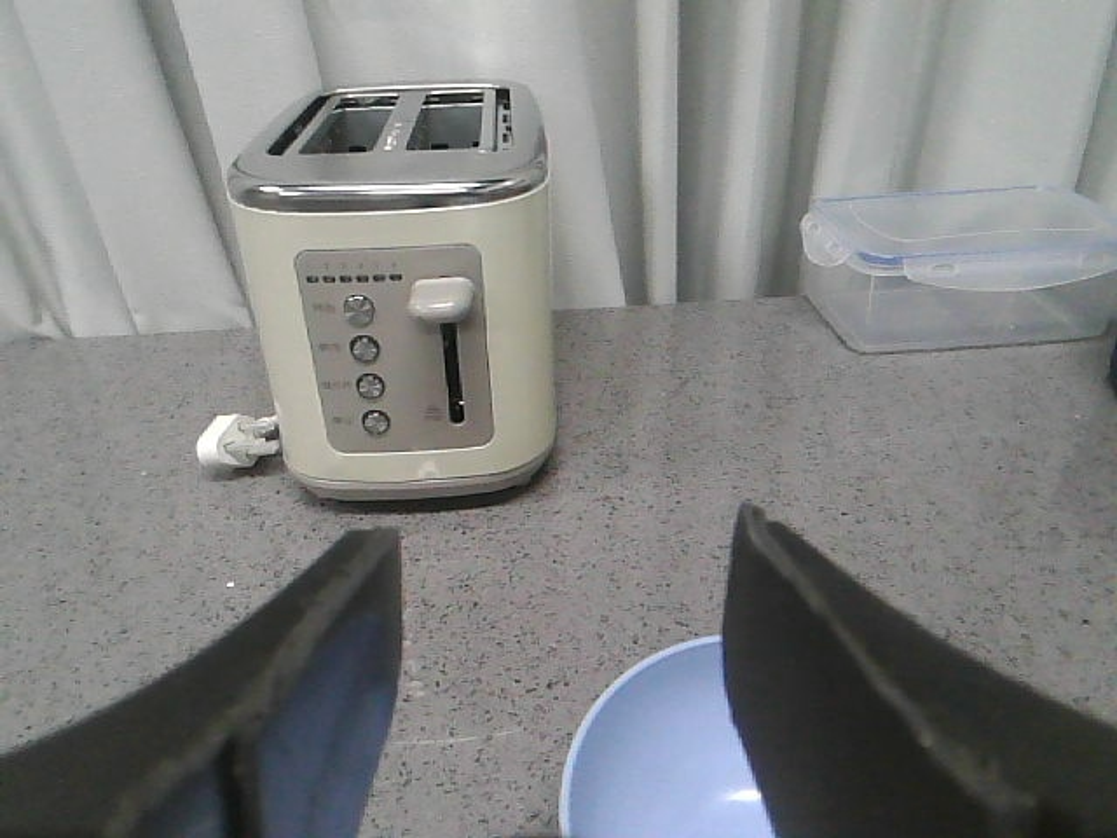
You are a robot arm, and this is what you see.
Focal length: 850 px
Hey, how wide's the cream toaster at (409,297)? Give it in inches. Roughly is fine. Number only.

6

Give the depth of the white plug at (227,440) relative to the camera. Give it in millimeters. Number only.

485

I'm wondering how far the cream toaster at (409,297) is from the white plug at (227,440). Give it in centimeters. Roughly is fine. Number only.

17

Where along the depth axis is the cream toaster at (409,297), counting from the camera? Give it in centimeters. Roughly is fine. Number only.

39

